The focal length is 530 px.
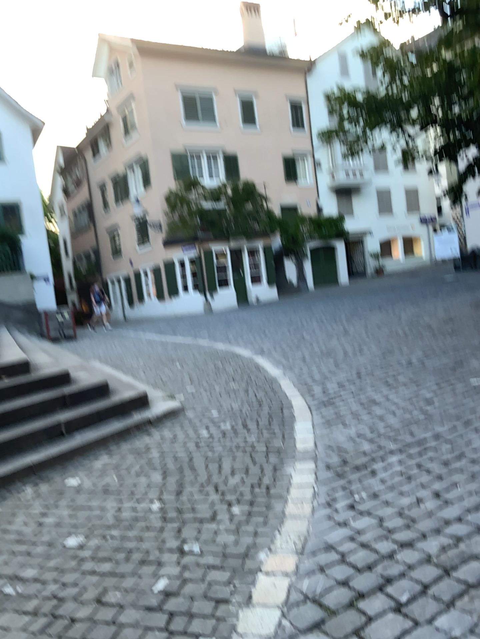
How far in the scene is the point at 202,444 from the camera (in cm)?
409

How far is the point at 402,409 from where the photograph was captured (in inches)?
176

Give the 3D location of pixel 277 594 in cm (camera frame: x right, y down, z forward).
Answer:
(15, 113, 214)

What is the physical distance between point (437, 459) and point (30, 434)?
3.01 meters

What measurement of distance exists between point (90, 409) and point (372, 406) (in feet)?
8.26

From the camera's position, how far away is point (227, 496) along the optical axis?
10.2 ft

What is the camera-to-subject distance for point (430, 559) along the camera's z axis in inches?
88.1

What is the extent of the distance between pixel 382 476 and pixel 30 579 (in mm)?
1945

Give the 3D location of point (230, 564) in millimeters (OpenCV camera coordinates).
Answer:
(-39, 1124, 2385)

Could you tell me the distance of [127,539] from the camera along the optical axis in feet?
8.88

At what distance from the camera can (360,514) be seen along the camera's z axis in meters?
2.72

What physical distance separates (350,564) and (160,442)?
224 cm

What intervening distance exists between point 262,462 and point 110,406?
1.90 metres

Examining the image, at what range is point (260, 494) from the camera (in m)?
3.11

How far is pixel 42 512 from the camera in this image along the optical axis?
10.3 feet

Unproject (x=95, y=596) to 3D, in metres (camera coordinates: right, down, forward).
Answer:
(-0.60, 1.19, 2.24)

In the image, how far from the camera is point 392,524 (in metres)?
2.58
